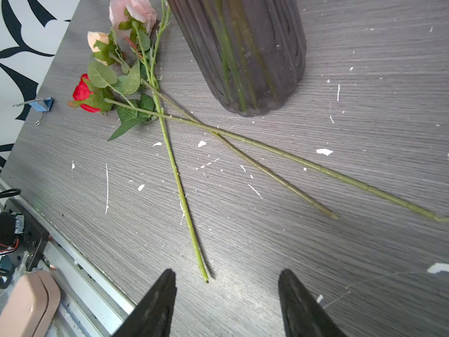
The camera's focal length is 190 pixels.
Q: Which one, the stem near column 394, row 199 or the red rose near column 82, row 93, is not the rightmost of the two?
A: The red rose
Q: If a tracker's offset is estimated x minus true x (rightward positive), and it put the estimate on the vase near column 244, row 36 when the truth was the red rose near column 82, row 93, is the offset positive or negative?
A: Positive
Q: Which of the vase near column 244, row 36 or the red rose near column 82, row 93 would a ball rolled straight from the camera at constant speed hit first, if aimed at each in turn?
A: The vase
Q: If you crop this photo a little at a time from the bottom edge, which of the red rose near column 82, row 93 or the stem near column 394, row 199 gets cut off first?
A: The stem
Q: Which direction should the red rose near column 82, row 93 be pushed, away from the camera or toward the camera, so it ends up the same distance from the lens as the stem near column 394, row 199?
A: Toward the camera
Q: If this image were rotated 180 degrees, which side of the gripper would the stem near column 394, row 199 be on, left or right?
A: Left
